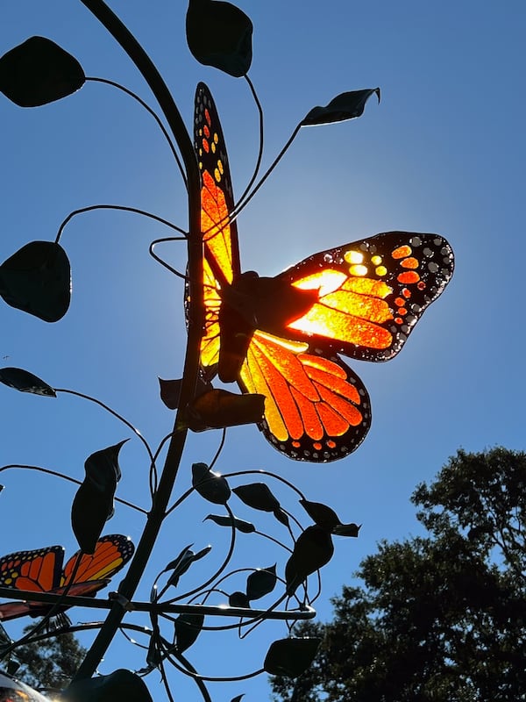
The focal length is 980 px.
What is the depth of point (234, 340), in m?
1.11
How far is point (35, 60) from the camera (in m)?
0.86
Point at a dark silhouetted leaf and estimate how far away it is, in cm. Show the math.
Pixel: (95, 497)
Edges: (81, 550), (110, 446)
Span in pixels = √((110 − 81)² + (550 − 446)²) = 108 px
Actual span ≈ 9.5 cm
Depth = focal length × actual span / span in pixels = 980 × 9.5 / 108 = 86.2 cm
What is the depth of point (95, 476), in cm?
86.6
